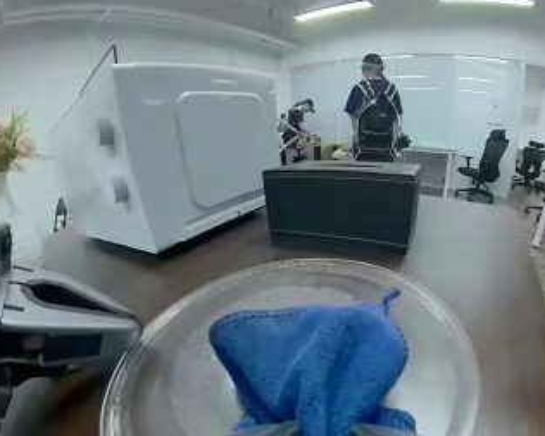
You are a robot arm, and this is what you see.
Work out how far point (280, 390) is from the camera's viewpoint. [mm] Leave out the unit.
101
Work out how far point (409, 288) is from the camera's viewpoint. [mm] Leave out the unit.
212
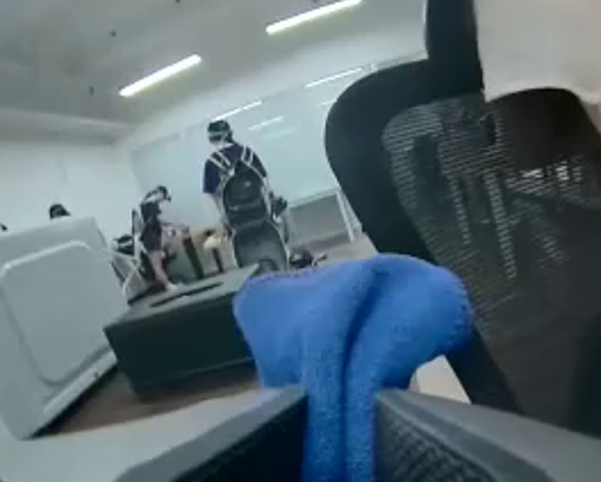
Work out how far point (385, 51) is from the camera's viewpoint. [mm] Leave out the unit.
4577
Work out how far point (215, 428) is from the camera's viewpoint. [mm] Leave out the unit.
81
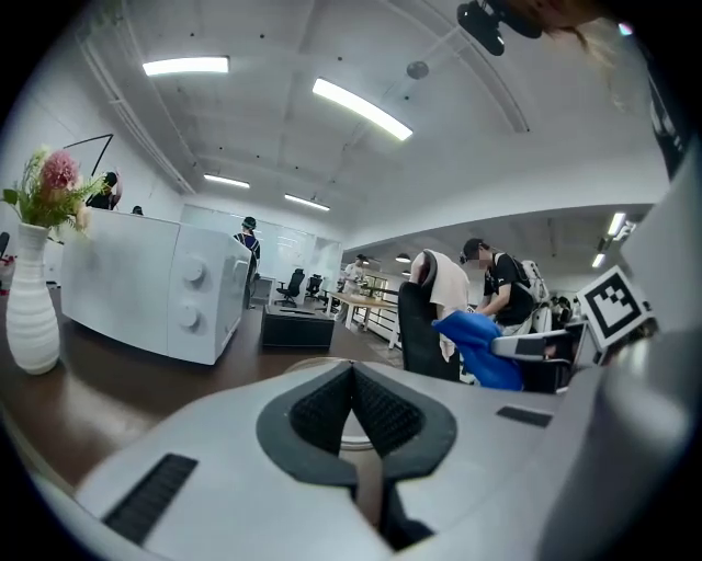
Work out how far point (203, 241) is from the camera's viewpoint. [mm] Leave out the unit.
218
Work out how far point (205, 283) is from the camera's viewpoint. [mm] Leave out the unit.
226
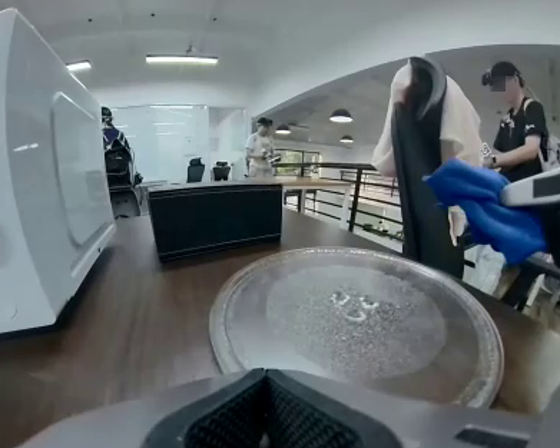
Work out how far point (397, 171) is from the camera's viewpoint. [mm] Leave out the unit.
356
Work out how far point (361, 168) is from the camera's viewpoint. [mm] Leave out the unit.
2740
